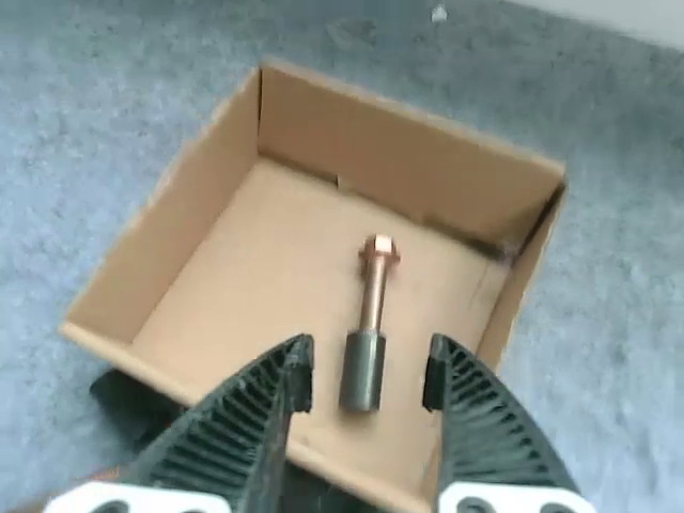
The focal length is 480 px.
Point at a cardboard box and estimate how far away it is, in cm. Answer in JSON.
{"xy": [236, 261], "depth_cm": 24.2}
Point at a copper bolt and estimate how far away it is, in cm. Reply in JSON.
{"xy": [378, 253], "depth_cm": 22.5}
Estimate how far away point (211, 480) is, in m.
0.079
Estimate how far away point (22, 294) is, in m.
0.240
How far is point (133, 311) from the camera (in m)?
0.218
